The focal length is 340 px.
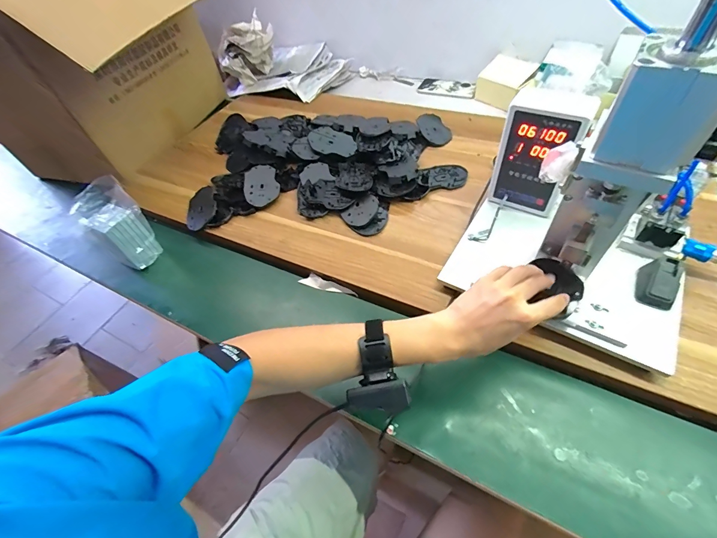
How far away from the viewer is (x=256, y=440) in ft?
3.811

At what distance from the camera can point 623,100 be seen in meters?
0.260

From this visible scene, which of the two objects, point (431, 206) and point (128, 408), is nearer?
point (128, 408)

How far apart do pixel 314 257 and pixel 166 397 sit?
367 millimetres

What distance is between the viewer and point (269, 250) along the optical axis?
0.642 m

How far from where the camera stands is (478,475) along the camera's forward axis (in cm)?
41.2

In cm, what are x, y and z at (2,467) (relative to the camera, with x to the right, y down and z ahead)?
(-20.2, 11.3, 19.1)

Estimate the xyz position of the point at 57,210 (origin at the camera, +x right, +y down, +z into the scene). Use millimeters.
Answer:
(-721, -140, 805)

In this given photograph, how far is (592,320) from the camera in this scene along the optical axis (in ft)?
1.449

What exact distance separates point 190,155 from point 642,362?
958 millimetres

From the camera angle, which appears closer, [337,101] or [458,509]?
[458,509]

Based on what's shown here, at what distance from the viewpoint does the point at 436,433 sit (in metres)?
0.446

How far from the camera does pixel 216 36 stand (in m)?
1.284

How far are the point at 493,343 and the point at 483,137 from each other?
603mm

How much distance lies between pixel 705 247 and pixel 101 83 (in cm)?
110.6

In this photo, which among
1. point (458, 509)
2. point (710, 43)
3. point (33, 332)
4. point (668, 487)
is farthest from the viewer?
point (33, 332)

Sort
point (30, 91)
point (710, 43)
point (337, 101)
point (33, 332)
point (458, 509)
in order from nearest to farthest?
1. point (710, 43)
2. point (458, 509)
3. point (30, 91)
4. point (337, 101)
5. point (33, 332)

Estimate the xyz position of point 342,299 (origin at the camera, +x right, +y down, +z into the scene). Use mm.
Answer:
(-28, 53, 589)

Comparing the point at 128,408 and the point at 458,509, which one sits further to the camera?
the point at 458,509

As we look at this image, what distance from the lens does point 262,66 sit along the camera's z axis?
1.163 m

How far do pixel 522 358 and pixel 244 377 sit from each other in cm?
38.0

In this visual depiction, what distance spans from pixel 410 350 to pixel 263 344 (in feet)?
0.543

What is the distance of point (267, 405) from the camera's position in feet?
3.966
